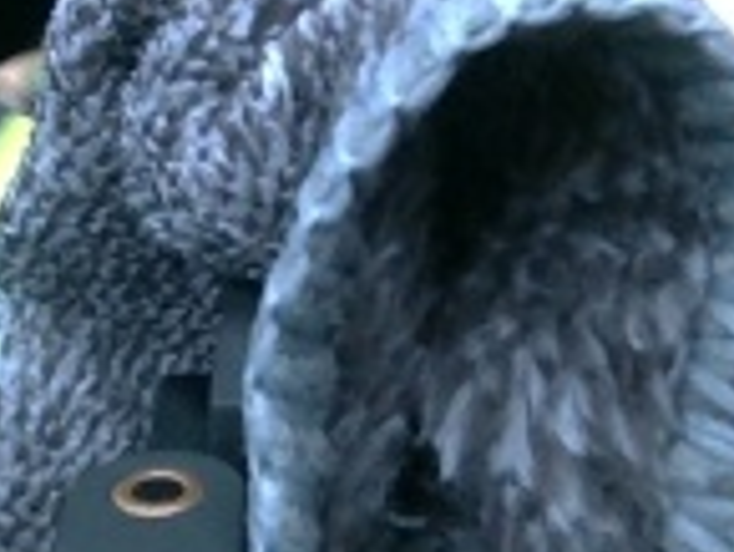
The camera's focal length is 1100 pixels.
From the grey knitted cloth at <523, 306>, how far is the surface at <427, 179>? 11 millimetres
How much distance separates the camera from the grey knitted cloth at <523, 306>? 76 millimetres
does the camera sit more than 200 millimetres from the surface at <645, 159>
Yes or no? No
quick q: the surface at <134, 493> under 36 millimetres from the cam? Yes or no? No
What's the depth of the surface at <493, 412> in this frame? 78 millimetres
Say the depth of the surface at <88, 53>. 83 millimetres
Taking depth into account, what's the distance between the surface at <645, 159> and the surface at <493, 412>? 21 millimetres
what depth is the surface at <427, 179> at 77 millimetres
